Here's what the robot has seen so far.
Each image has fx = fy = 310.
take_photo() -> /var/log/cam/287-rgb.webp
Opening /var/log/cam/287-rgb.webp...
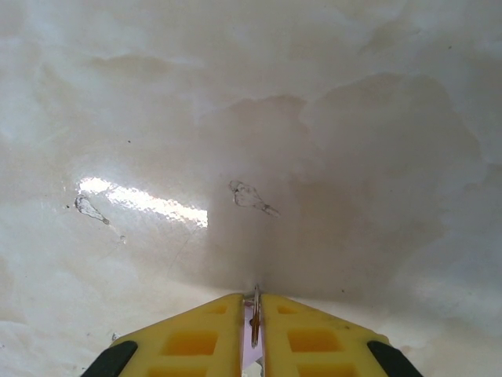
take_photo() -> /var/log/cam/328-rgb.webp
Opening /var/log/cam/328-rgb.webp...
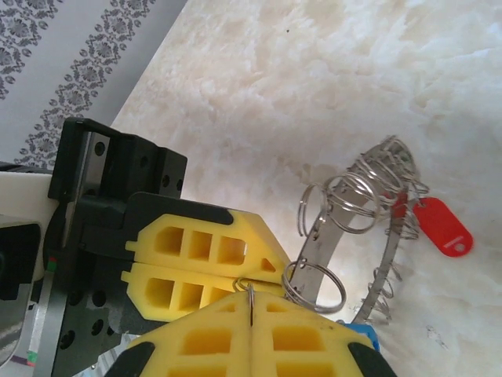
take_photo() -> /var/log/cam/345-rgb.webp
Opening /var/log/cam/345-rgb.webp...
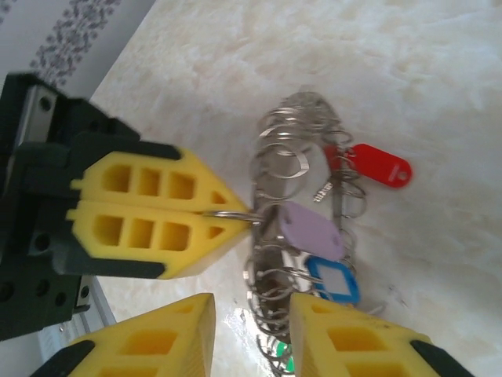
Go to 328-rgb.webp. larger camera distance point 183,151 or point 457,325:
point 183,151
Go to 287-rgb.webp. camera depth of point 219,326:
7.0 centimeters
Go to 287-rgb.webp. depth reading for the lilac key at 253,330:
10.2 centimeters
